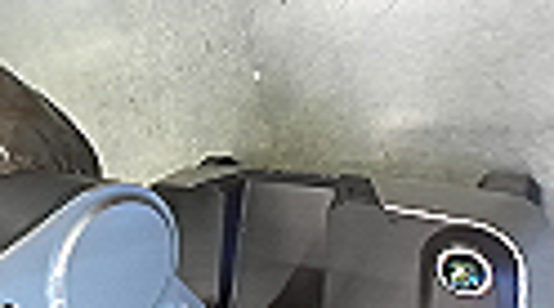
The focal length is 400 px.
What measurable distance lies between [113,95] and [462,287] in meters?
1.120

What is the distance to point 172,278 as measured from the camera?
35.7 cm

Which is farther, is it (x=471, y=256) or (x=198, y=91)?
(x=198, y=91)

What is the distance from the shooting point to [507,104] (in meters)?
0.659

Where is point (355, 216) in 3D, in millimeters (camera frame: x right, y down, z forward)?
(101, 81, 536)

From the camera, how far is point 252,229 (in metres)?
0.685

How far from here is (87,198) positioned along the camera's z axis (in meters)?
0.287

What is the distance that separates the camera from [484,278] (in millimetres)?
439

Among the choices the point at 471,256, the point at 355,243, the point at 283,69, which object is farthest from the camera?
the point at 283,69

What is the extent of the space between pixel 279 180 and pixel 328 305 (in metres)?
0.209

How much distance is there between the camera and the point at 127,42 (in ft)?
3.880

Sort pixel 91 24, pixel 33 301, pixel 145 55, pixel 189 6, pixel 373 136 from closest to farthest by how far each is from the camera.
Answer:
pixel 33 301 → pixel 373 136 → pixel 189 6 → pixel 145 55 → pixel 91 24

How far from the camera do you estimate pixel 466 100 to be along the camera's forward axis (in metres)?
0.690

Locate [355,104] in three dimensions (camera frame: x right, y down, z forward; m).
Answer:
(0.153, -0.097, 0.798)

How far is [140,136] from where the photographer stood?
1.191 meters

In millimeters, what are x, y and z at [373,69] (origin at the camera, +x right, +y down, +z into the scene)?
(182, -162, 772)

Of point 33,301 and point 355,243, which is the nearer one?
point 33,301

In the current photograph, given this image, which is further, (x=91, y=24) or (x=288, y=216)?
(x=91, y=24)

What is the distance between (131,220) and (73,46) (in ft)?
4.155

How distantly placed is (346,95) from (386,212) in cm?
35.0

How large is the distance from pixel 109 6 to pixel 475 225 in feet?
3.907

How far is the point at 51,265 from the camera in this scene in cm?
26.8

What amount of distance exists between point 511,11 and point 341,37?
28.6 cm
